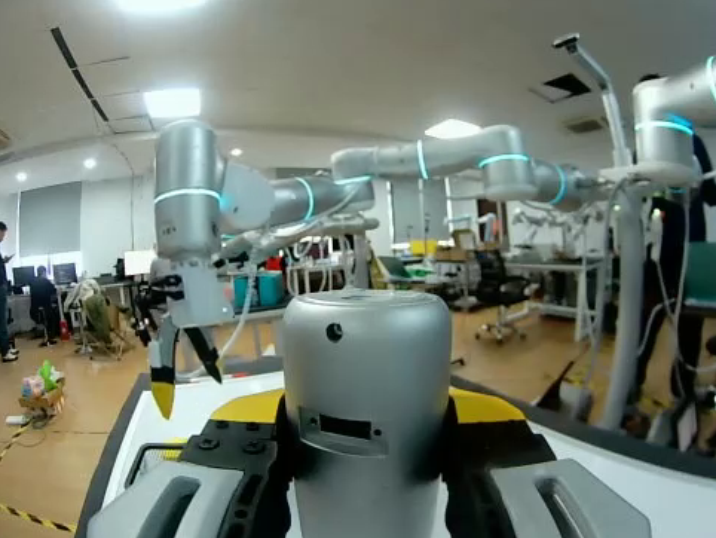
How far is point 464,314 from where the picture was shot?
4.053m

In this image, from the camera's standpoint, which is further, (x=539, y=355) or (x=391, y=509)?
(x=539, y=355)

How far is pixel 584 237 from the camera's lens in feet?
8.458

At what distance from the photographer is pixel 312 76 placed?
8.306ft

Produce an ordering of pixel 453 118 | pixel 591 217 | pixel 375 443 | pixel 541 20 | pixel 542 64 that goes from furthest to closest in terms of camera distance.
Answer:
pixel 453 118 > pixel 591 217 > pixel 542 64 > pixel 541 20 > pixel 375 443

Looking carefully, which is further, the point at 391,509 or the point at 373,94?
the point at 373,94

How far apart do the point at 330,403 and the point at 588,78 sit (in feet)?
11.672

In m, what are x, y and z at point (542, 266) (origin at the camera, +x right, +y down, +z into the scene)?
(1.875, -0.010, 2.810)

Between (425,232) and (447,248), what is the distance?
49.7 centimetres

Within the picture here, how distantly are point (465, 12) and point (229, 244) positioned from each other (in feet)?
7.182

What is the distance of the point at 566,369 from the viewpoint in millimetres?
1041

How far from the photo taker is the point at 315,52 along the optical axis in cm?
213.8

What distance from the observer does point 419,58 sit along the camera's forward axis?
225.5cm

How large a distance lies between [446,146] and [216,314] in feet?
2.095

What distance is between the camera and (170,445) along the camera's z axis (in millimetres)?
337

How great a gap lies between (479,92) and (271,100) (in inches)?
88.24

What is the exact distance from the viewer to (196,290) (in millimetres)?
358

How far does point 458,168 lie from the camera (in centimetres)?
73.3

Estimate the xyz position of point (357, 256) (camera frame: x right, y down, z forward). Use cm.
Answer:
(-0.6, -9.8, 244.8)

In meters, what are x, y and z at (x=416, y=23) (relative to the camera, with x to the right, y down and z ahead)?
(0.405, -1.787, 1.744)

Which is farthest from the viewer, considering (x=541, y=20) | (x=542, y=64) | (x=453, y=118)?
(x=453, y=118)

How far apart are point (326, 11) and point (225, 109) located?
187.3cm
